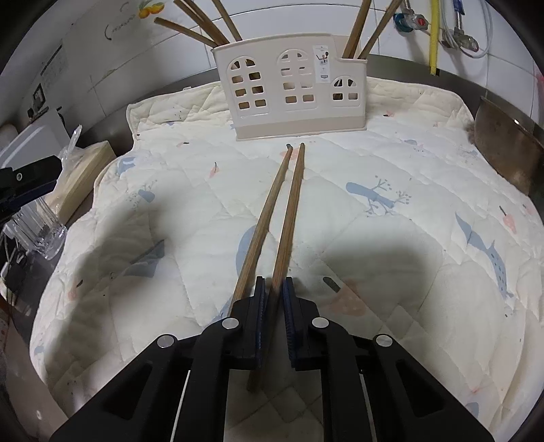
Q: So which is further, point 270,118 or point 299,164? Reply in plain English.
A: Of point 270,118 and point 299,164, the camera is farther from point 270,118.
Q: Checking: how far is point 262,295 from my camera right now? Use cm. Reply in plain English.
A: The image puts point 262,295 at a depth of 10.5 centimetres.
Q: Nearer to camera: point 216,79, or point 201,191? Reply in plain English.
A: In the depth comparison of point 216,79 and point 201,191, the closer one is point 201,191.
